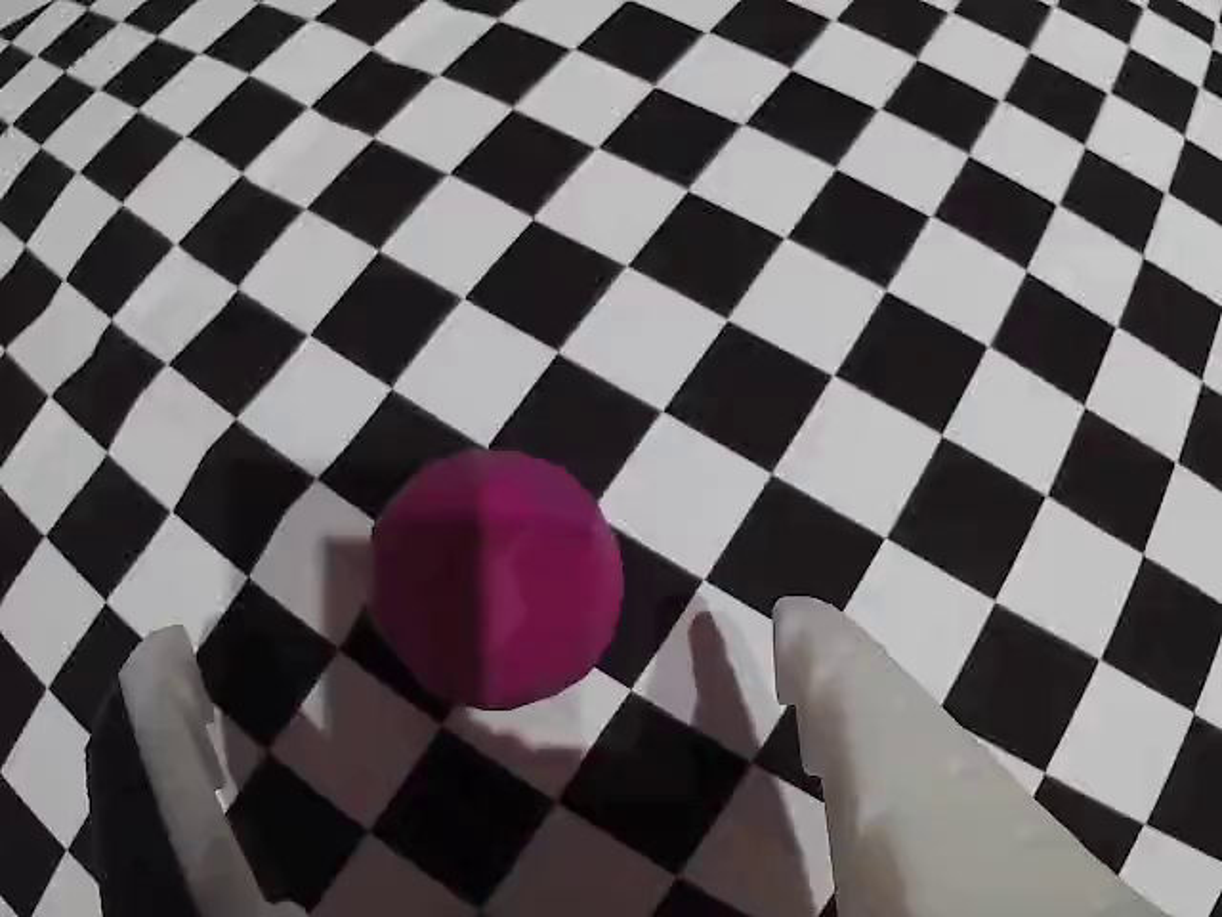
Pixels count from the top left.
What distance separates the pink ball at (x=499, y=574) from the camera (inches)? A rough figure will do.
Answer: Roughly 5 in
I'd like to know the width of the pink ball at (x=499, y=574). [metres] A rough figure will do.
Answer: Roughly 0.03 m
